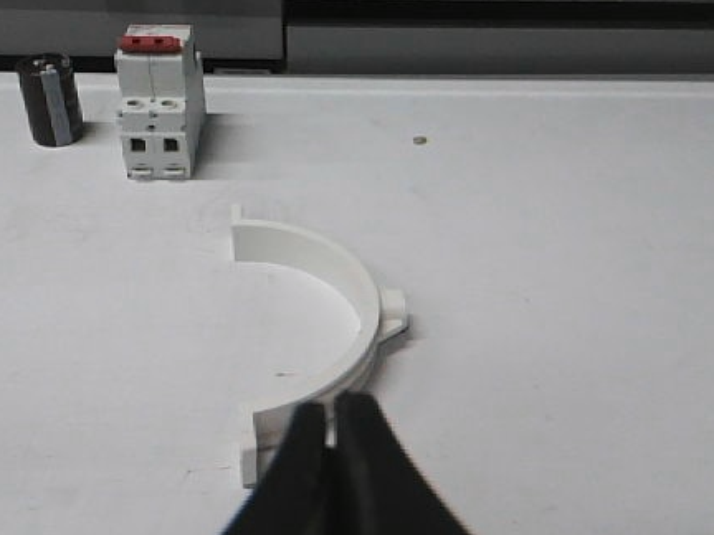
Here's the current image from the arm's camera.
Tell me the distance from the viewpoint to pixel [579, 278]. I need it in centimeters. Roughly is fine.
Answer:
Somewhere near 39 centimeters.
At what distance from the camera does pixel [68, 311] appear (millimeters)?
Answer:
It's roughly 356 millimeters from the lens.
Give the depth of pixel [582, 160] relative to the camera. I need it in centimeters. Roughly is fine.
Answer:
Around 47 centimeters.
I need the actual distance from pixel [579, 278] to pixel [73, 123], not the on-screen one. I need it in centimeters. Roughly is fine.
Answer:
About 29 centimeters.
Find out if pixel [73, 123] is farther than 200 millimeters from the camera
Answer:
Yes
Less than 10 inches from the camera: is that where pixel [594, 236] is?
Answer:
No
